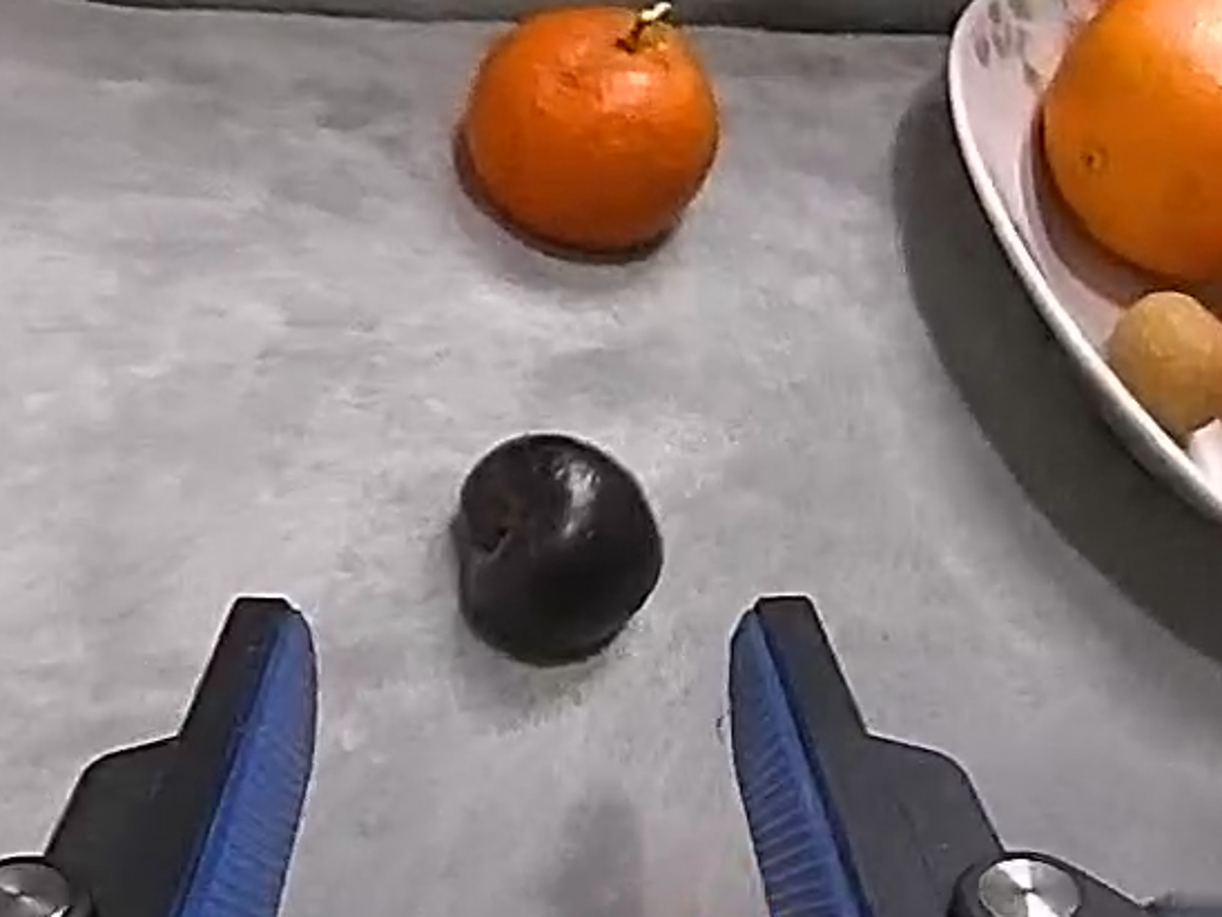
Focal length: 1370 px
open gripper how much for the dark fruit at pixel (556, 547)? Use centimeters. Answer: 2.6 centimeters
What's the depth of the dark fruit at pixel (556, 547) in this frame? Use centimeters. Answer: 16.4 centimeters
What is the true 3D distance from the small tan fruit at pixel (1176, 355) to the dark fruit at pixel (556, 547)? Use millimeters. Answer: 129 millimeters
